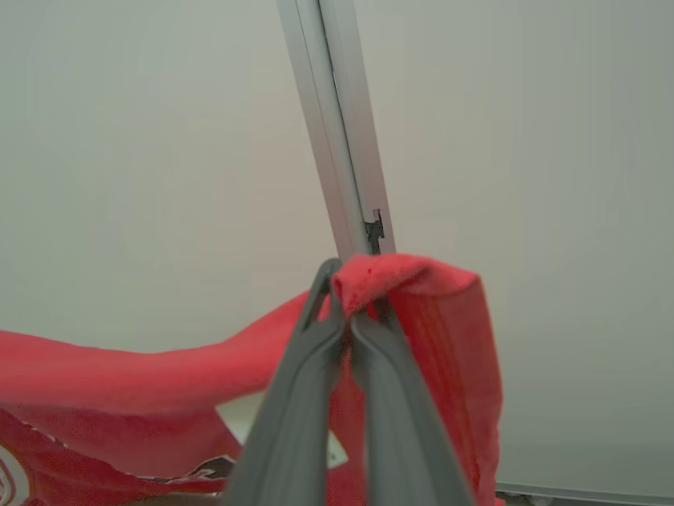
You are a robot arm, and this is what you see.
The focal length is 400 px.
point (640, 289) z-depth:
392 mm
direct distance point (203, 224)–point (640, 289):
494 mm
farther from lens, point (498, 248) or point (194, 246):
point (194, 246)
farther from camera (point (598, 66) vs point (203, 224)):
point (203, 224)
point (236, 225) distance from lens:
473 mm
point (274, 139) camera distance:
417 mm
